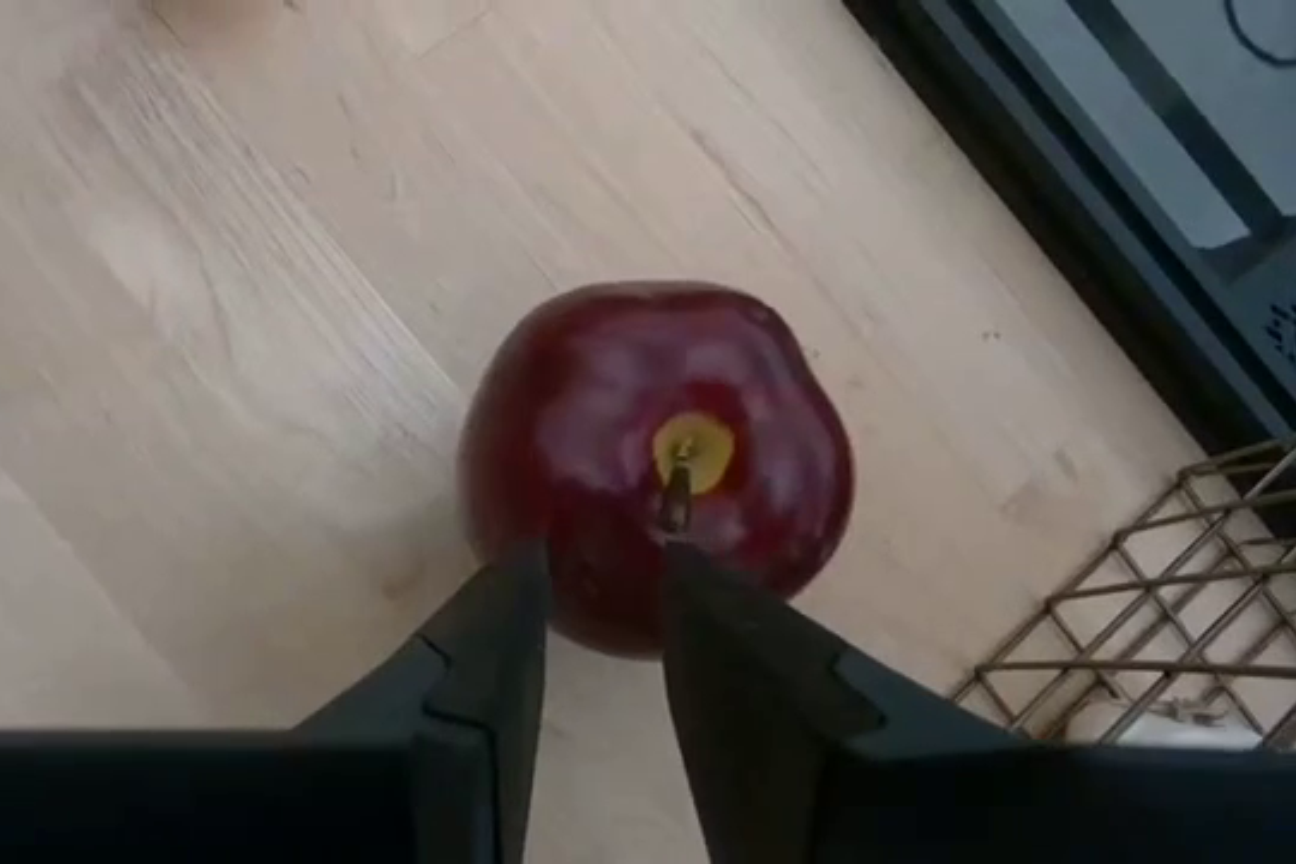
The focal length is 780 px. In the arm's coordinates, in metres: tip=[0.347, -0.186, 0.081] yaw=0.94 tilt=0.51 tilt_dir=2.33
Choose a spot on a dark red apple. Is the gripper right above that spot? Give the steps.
Dark red apple: pixel (654, 457)
Spot straight below the gripper: (596, 565)
Error right in the image ≈ 0.008 m
Error up in the image ≈ 0.017 m
Image right, in the arm's axes = (cos(yaw), sin(yaw)) = (cos(0.94), sin(0.94)) = (0.590, 0.808)
Image up, in the arm's axes = (-sin(yaw), cos(yaw)) = (-0.808, 0.590)
Move = error right * image right + error up * image up = 0.008 * (0.590, 0.808) + 0.017 * (-0.808, 0.590) = (-0.009, 0.016) m
Goal = tip + move = (0.347, -0.186) + (-0.009, 0.016) = (0.338, -0.170) m
Length of the move = sqrt((-0.009)^2 + 0.016^2) = 0.018 m
Lined up (within 0.02 m)? 0.018 < 0.02, so yes
